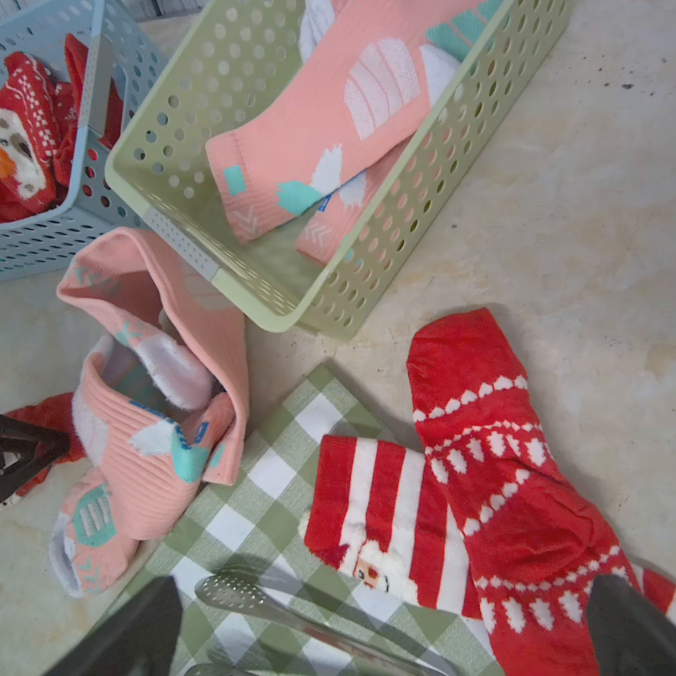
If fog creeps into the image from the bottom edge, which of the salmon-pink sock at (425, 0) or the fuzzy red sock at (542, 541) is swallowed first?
The fuzzy red sock.
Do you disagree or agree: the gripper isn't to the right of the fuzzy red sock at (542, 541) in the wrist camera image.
Agree.
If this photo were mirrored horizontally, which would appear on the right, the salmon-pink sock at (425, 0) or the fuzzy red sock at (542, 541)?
The salmon-pink sock.
